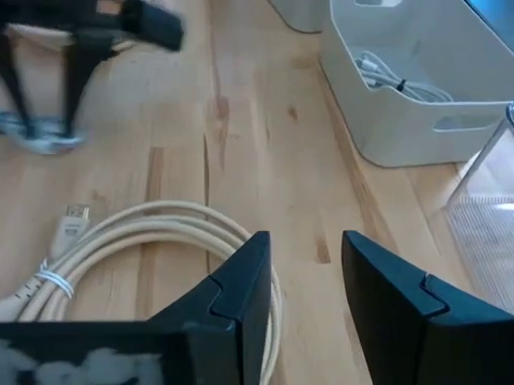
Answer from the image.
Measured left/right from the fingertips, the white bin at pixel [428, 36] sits 0.16 m to the right.
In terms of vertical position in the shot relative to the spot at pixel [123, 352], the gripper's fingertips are further up.
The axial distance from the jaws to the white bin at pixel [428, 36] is 0.33 m.
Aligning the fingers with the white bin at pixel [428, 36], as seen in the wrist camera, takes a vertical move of 0.08 m up.
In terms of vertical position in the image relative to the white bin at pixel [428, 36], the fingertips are further down.
